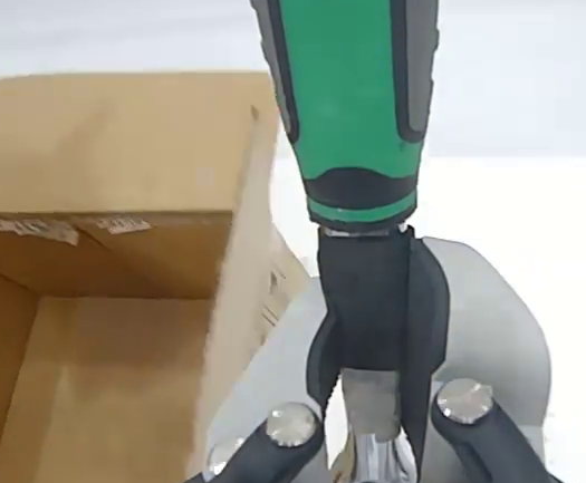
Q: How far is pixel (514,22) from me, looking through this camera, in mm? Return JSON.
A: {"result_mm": 1385}
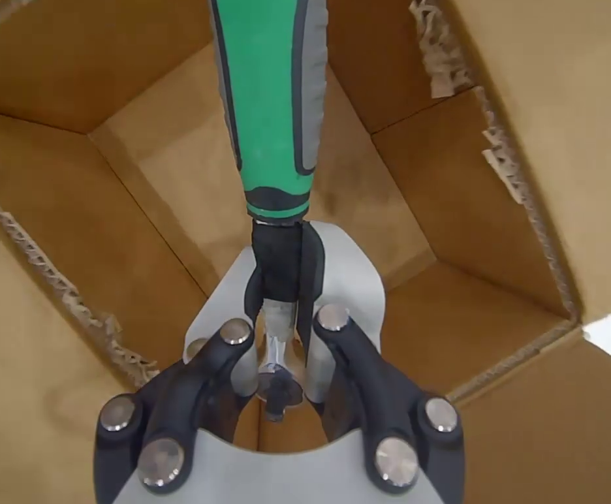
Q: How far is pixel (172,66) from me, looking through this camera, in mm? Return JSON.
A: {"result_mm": 258}
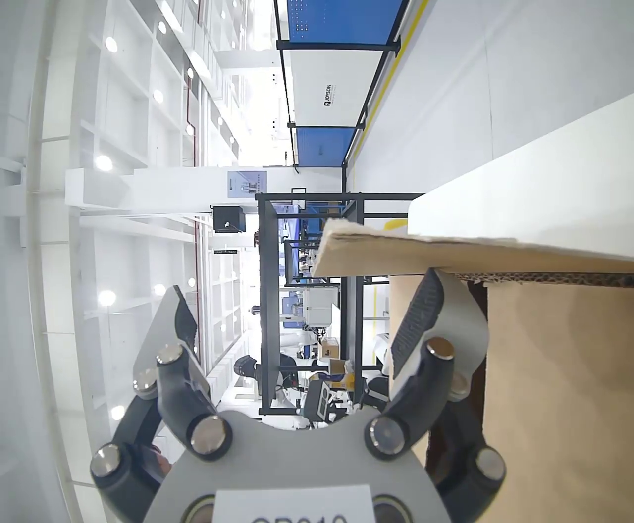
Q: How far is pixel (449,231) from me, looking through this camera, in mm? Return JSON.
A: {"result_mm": 469}
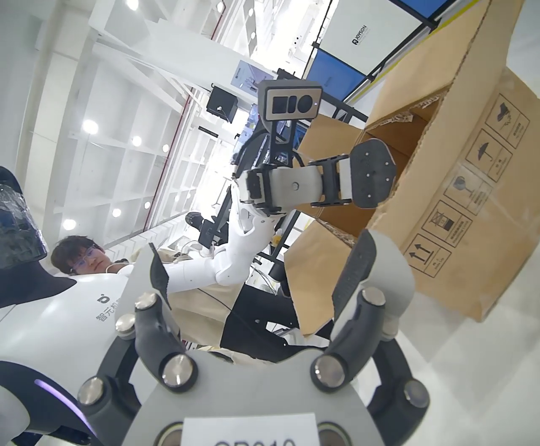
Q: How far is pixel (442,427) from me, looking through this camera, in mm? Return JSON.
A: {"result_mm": 217}
